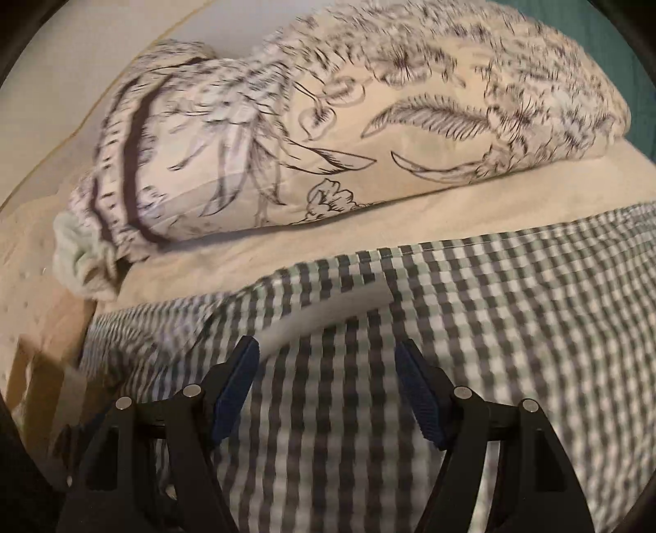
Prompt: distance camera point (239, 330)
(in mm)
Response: 223 mm

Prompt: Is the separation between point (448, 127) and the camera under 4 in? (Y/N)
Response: N

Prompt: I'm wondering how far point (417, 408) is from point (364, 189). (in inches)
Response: 7.8 in

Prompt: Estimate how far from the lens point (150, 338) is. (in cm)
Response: 24.9 cm

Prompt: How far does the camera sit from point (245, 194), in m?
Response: 0.229 m

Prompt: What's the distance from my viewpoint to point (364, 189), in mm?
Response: 231 mm

